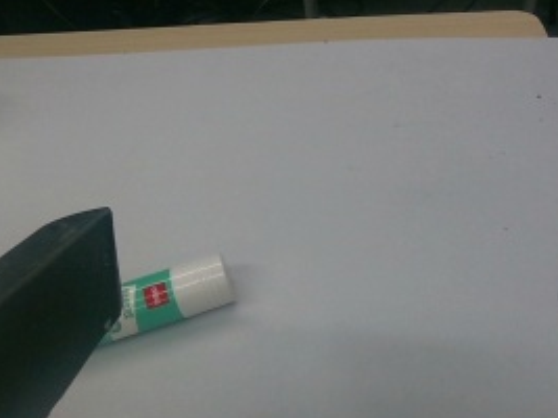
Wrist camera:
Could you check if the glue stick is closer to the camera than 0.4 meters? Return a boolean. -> True
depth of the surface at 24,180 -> The surface at 24,180 sits 0.323 meters from the camera.
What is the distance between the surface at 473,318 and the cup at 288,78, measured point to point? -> I don't see any cup in this image.
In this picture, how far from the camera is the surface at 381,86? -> Measured from the camera, the surface at 381,86 is 0.336 meters away.
